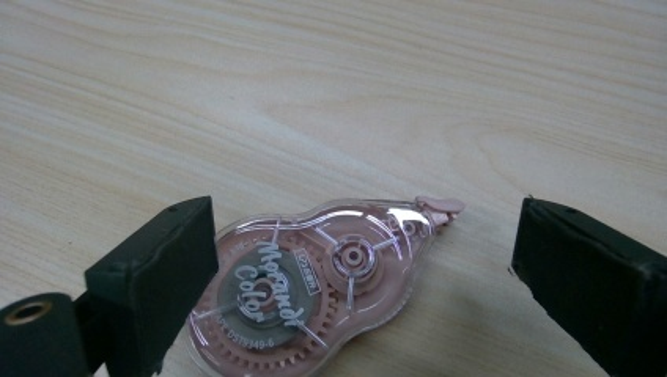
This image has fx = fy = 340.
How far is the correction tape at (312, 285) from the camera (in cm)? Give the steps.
Actual size ≈ 4.4 cm
Opposite edges: (314, 210), (341, 345)
Apparent size = √((341 − 314)² + (345 − 210)²) = 138 px
Depth = focal length × actual size ÷ apparent size = 340 × 4.4 ÷ 138 = 10.8 cm
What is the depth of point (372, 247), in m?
0.113
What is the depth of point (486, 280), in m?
0.114
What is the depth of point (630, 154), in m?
0.132
